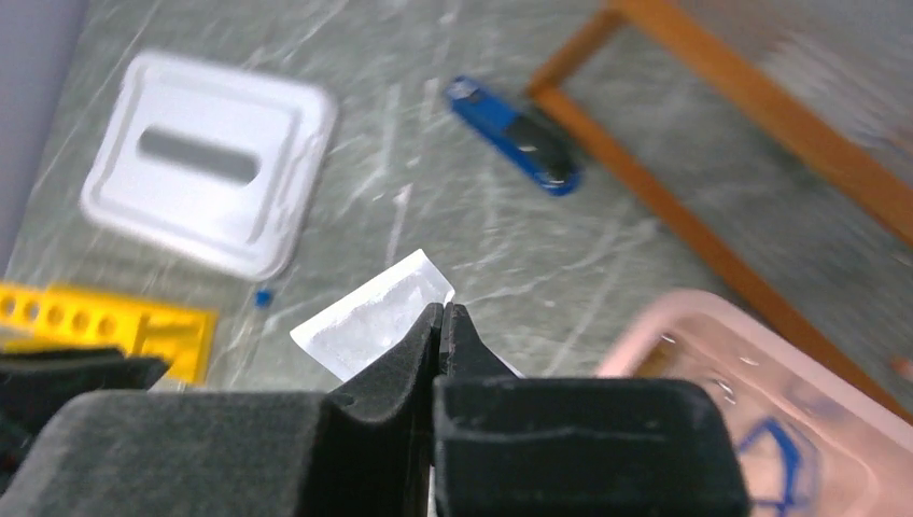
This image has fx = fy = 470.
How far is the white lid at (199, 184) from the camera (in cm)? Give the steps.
True size ≈ 21.3 cm
Edge pixels: (177, 251), (238, 70)
Size in pixels = sqrt((238 - 177)^2 + (251 - 70)^2) = 191 px
Distance = focal length * true size / size in pixels = 470 * 21.3 / 191 = 52.4 cm
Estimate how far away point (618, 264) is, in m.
0.415
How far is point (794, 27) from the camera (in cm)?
38.4
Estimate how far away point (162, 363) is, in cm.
31.6
